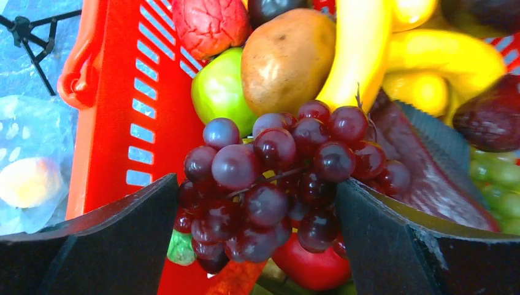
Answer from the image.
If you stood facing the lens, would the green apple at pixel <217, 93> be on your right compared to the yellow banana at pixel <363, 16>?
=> yes
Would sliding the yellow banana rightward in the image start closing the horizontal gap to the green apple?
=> no
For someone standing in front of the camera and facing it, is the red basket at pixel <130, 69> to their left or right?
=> right
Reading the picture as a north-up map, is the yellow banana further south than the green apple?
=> no
